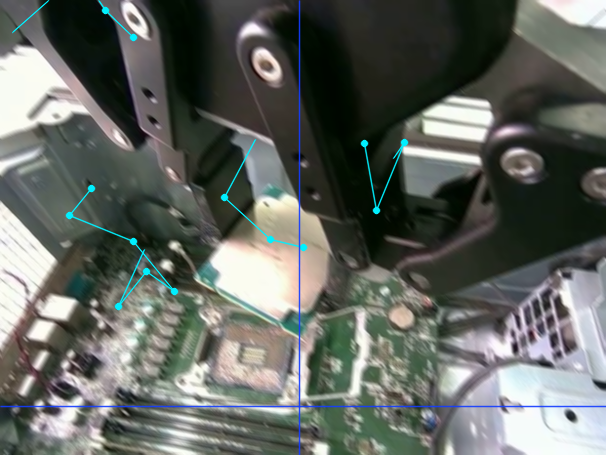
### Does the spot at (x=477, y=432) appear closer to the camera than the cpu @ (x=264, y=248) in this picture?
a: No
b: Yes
a

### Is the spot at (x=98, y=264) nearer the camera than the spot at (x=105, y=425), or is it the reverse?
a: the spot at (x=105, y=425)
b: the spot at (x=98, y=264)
a

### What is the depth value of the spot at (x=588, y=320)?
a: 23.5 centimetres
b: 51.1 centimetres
a

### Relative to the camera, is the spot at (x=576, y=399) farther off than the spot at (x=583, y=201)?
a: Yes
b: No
a

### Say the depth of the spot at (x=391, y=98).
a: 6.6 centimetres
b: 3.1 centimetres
a

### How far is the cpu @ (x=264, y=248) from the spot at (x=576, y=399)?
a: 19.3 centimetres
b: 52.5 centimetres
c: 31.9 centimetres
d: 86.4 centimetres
a

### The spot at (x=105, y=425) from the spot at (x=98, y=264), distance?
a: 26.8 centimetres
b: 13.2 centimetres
b

